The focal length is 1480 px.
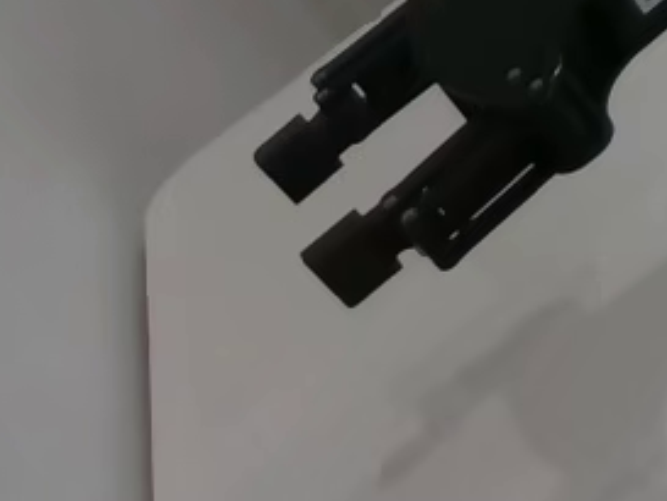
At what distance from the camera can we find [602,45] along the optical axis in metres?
0.319

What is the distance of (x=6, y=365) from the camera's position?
58.6 centimetres

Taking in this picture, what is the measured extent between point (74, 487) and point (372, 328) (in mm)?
132

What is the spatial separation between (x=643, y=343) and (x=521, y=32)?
0.203m

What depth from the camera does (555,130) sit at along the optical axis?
0.307 meters

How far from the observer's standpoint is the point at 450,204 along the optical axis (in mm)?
309

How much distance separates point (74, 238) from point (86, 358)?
2.78 inches

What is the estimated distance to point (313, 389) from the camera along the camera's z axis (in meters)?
0.583

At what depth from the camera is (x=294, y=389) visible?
1.940ft

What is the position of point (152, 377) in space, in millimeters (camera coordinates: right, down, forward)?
(-80, 56, 659)

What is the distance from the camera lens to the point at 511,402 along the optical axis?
510mm

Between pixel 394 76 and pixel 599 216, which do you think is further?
pixel 599 216

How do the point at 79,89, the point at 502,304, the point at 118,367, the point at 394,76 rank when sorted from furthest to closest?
the point at 79,89
the point at 118,367
the point at 502,304
the point at 394,76

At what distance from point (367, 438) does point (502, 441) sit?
6.3 cm

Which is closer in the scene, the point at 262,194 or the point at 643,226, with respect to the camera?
the point at 643,226

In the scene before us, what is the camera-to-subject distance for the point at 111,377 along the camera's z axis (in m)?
0.653

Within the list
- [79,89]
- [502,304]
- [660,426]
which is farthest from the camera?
[79,89]

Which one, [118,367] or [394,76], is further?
[118,367]

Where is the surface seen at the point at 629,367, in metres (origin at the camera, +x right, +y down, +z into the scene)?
(0.097, 0.039, 0.485)

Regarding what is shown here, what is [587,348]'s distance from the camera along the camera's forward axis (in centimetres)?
50.3

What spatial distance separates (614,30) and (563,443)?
0.198 meters

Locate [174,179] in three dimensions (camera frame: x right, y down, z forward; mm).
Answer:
(-81, -36, 760)

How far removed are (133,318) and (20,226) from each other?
76 mm
